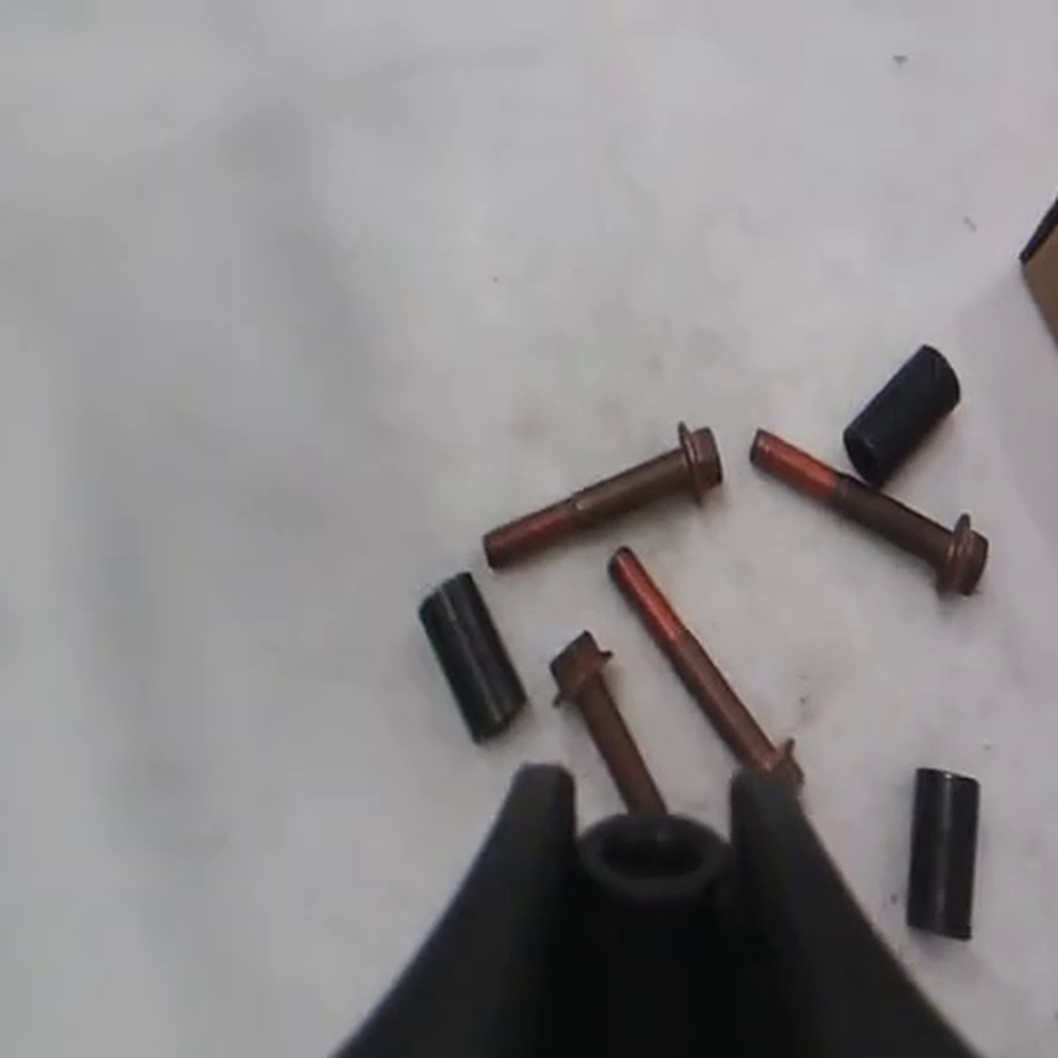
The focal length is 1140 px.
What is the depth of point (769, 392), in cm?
31.9
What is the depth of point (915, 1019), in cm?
8.2
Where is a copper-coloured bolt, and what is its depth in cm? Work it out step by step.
Location: (737, 728)
Endpoints: (609, 564), (794, 786)
Apparent size = sqrt((794 - 609)**2 + (786 - 564)**2) = 289 px
Physical size ~ 7.5 cm
Distance = focal length * physical size / apparent size = 1140 * 7.5 / 289 = 29.6 cm
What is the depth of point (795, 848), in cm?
10.2
